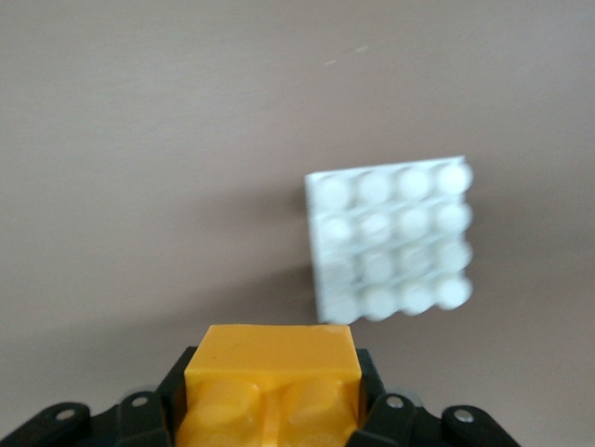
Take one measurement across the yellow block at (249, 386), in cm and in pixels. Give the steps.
True span ≈ 6.1 cm
Edge pixels: (186, 386), (359, 386)
Apparent span = 359 - 186 = 173 px
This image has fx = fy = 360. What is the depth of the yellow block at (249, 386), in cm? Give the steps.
Depth = focal length × true span / apparent span = 360 × 6.1 / 173 = 12.7 cm
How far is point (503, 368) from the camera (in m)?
0.344
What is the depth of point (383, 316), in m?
0.298
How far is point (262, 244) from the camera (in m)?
0.291
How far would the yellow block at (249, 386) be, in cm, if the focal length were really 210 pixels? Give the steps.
Depth = focal length × true span / apparent span = 210 × 6.1 / 173 = 7.4 cm
